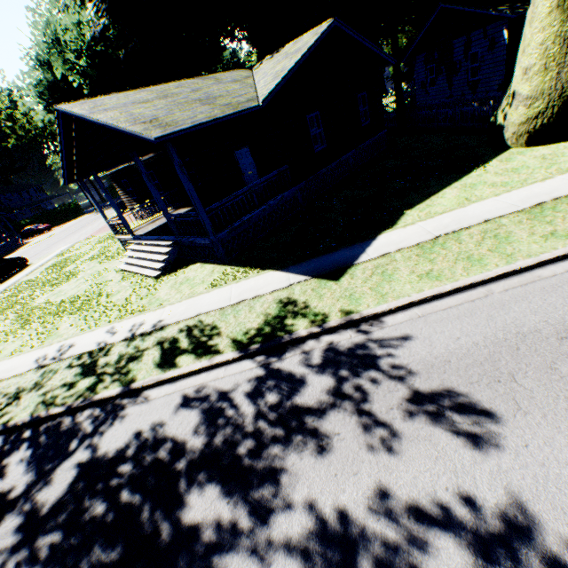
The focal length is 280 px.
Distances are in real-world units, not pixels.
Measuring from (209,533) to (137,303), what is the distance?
8.35 meters

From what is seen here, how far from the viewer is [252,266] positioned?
9688mm

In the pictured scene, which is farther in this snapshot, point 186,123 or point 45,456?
point 186,123

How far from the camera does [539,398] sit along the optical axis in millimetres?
3582

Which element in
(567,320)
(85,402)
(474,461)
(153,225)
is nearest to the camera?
(474,461)

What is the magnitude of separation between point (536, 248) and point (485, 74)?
1832 cm

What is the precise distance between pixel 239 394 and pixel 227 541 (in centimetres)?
211

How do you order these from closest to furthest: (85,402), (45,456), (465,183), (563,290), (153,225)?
(563,290), (45,456), (85,402), (465,183), (153,225)

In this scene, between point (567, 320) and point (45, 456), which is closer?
point (567, 320)

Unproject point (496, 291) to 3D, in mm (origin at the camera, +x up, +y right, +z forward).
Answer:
(-141, 3976, 5312)

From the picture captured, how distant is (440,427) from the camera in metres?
3.66

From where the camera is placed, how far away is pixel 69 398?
6516mm

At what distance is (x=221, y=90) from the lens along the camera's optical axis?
470 inches

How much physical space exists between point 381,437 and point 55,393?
748 cm

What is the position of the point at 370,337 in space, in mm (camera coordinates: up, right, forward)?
(-1009, 1626, 5336)

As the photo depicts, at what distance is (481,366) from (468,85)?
22.9 metres

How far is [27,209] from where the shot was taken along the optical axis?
6494 centimetres

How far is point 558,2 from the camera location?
29.3ft

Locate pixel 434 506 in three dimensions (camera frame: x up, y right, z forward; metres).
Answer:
(-2.37, 1.60, 3.03)

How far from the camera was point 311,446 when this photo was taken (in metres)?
3.97

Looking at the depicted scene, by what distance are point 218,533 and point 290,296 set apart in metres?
4.70

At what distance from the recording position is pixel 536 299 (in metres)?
4.87

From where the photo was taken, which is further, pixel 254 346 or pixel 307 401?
pixel 254 346
